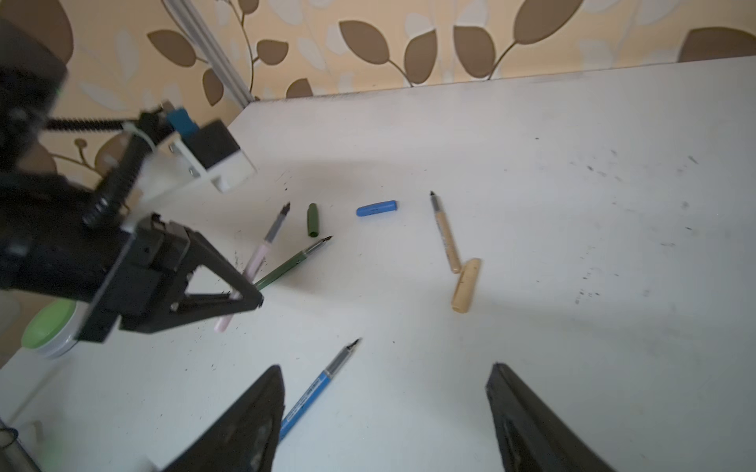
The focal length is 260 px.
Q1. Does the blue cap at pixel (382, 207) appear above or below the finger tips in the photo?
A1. In the photo, the blue cap at pixel (382, 207) is above the finger tips.

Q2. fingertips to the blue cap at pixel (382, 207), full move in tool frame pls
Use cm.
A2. Shift 0.3cm left, 5.4cm down and 28.3cm forward.

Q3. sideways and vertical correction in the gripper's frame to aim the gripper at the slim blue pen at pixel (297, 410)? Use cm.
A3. It's 8.4cm left and 17.3cm down.

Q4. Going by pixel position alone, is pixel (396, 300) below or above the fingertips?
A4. Pixel (396, 300) appears above the fingertips in the photo.

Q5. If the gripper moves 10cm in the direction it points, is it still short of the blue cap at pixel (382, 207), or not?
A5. yes

